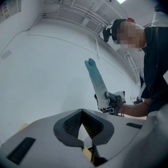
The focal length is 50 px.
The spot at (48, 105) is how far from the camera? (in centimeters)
46.5 centimetres
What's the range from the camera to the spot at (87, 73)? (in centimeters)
83.7 centimetres
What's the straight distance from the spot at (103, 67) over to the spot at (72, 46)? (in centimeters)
82.1 centimetres
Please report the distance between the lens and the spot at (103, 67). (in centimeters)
112.4 centimetres
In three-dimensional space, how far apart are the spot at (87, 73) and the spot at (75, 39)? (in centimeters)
85.3 centimetres
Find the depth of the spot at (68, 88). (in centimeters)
62.5 centimetres
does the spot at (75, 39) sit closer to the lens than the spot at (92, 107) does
nope
